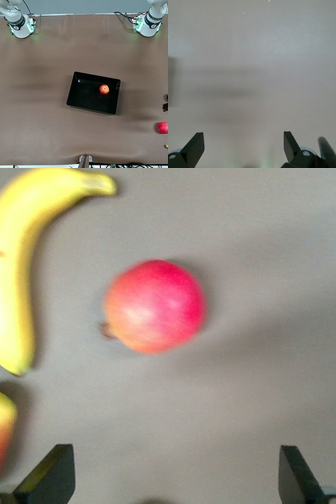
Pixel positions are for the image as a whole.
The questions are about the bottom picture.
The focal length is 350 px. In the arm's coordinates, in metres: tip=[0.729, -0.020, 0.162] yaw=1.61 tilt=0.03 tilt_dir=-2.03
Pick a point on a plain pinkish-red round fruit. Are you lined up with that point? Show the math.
Plain pinkish-red round fruit: pixel (153, 306)
Going straight down, the gripper lands at: (192, 385)
Offset right in the image: about -0.023 m
Offset up in the image: about 0.074 m
Image right, in the arm's axes = (cos(yaw), sin(yaw)) = (cos(1.61), sin(1.61)) = (-0.039, 0.999)
Image up, in the arm's axes = (-sin(yaw), cos(yaw)) = (-0.999, -0.039)
Move = offset right * image right + offset up * image up = -0.023 * (-0.039, 0.999) + 0.074 * (-0.999, -0.039) = (-0.073, -0.026) m
Goal = tip + move = (0.729, -0.020) + (-0.073, -0.026) = (0.656, -0.046) m
Distance to move = sqrt((-0.073)^2 + (-0.026)^2) = 0.077 m
Lined up (within 0.02 m)? 0.077 >= 0.02, so no
